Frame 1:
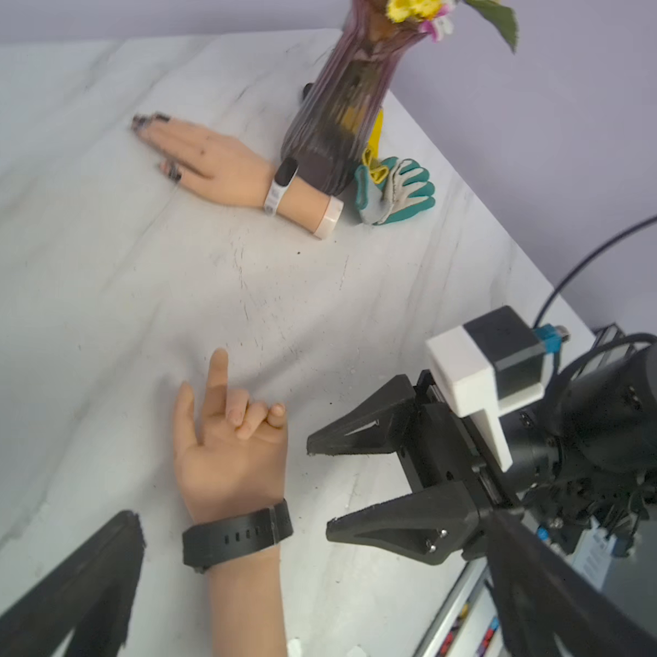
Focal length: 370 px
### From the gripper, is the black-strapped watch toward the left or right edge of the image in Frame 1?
Left.

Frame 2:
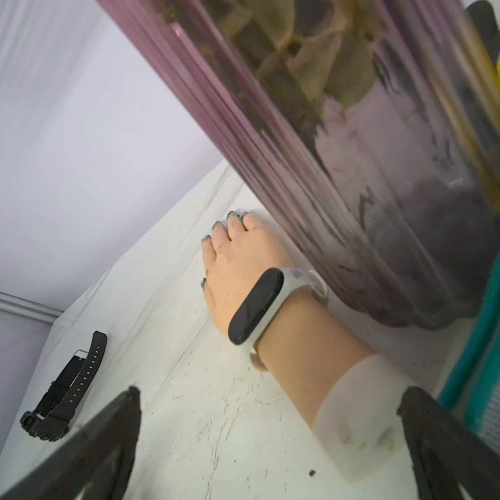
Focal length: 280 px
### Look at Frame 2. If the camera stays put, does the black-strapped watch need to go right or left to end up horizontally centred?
Right.

